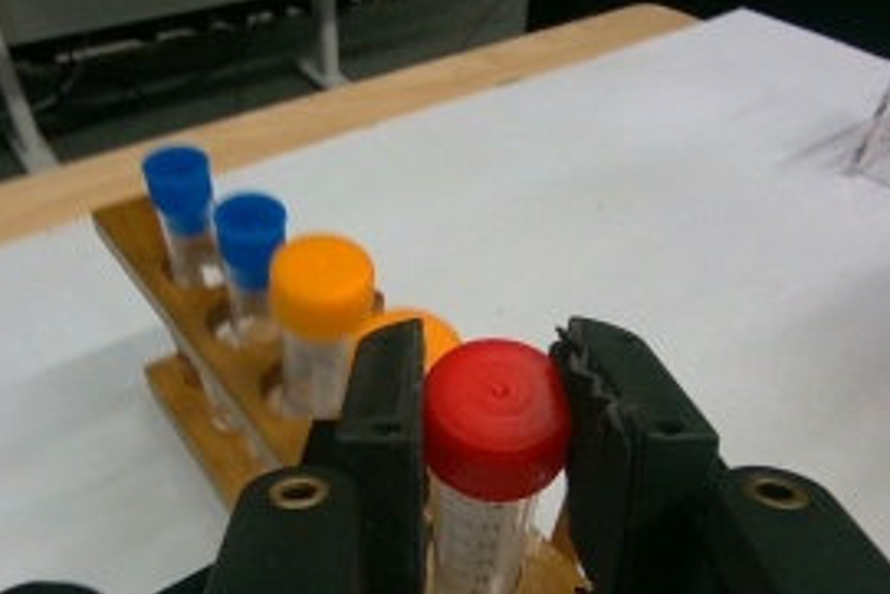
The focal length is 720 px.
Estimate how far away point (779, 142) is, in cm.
45.7
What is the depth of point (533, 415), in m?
0.09
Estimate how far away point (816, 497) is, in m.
0.07
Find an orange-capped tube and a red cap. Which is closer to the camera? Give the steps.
Orange-capped tube: pixel (323, 267), depth ≈ 14.3 cm
Red cap: pixel (497, 431), depth ≈ 8.6 cm
Depths: 8.6 < 14.3
Answer: red cap
